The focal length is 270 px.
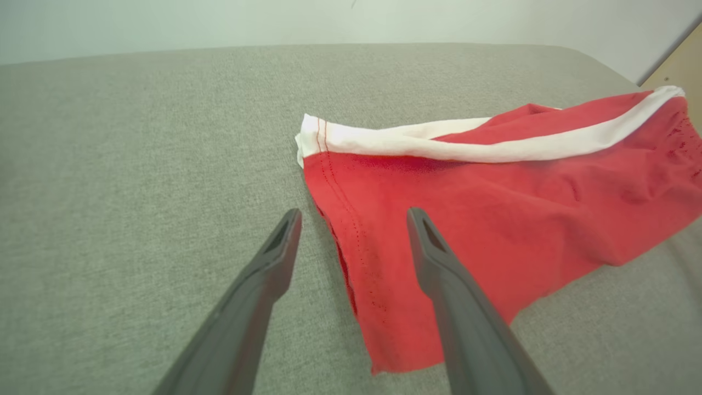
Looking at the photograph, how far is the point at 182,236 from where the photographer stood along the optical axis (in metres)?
0.145

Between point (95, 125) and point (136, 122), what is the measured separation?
0.029m

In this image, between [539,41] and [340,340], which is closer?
[340,340]

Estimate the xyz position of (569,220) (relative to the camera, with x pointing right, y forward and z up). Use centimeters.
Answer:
(13.3, 15.5, -0.6)

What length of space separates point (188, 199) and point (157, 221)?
2.1 centimetres

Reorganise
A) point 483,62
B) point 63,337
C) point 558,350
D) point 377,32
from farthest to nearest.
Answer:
point 377,32
point 483,62
point 558,350
point 63,337

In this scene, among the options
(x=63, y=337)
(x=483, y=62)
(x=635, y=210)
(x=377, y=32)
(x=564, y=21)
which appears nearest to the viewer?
(x=63, y=337)

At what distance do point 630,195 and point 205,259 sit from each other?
0.957ft

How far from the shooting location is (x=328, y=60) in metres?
0.294

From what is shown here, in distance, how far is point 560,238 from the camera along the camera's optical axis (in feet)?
0.507

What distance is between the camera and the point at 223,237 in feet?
0.487

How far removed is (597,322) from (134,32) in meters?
0.627

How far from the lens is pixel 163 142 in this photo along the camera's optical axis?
0.181 m

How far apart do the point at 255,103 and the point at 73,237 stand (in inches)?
5.99

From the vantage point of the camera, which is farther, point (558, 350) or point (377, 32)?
point (377, 32)

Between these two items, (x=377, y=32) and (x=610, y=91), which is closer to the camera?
(x=610, y=91)

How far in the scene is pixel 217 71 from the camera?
24.8 centimetres

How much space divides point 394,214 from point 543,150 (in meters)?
0.129

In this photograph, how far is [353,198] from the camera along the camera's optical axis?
0.523 feet

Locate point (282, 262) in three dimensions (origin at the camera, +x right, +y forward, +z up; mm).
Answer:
(-22, 84, -17)

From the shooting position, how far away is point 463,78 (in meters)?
0.313

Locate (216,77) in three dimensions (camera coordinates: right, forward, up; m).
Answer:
(-0.124, 0.239, 0.124)

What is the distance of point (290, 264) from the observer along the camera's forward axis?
90 mm
